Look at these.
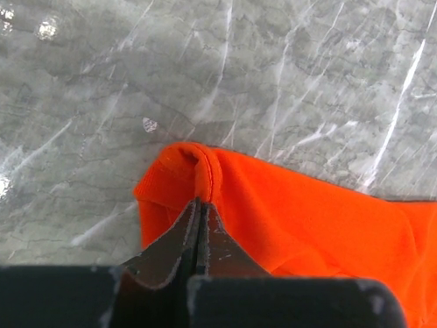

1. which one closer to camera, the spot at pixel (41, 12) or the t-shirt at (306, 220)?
spot at pixel (41, 12)
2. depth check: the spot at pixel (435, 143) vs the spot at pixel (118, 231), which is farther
spot at pixel (435, 143)
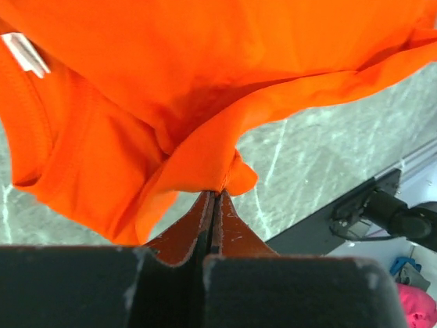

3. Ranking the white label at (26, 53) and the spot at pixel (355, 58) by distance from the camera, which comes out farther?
spot at pixel (355, 58)
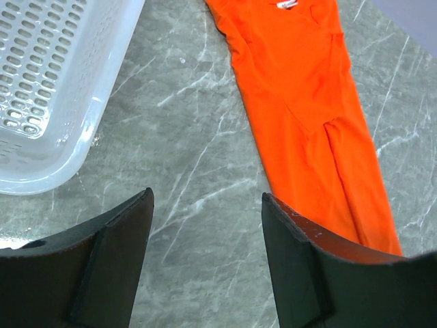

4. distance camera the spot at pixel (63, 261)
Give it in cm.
6.5
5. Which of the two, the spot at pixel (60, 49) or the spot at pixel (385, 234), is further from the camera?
spot at pixel (385, 234)
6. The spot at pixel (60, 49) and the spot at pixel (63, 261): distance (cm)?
27.1
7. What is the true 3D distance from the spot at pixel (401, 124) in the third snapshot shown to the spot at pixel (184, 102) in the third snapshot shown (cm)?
47.2
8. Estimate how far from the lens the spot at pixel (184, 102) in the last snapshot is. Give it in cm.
33.0
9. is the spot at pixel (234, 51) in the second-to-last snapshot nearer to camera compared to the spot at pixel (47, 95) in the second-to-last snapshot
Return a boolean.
False
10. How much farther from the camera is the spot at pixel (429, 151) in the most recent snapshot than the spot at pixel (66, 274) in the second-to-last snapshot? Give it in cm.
56.5
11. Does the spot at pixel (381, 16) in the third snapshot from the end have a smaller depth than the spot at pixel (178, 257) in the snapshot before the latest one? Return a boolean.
False
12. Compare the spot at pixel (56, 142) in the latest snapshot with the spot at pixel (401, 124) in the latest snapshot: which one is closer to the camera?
spot at pixel (56, 142) in the latest snapshot
